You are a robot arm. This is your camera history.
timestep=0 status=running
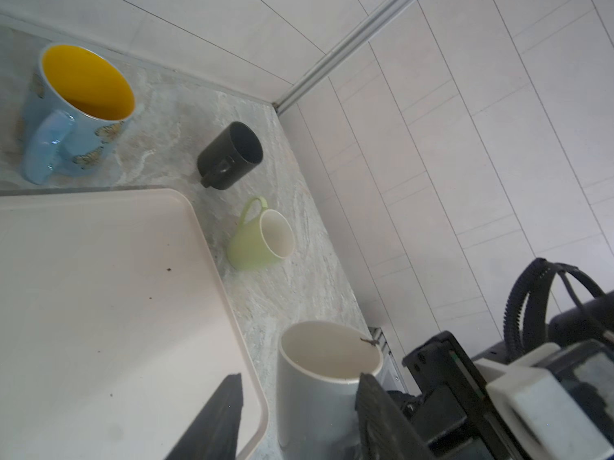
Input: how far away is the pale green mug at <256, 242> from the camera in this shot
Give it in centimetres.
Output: 43.2
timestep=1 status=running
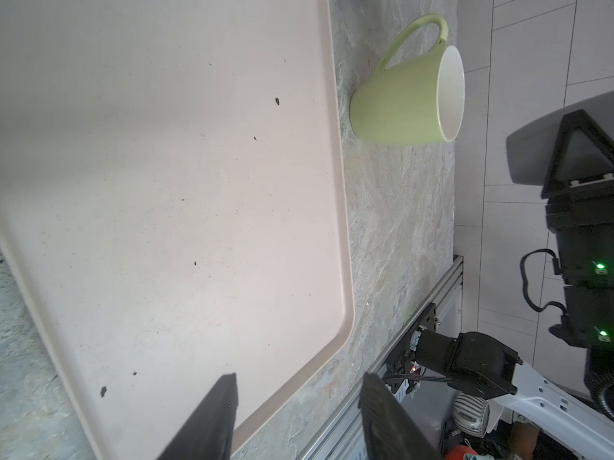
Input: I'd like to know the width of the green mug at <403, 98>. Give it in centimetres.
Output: 10.2
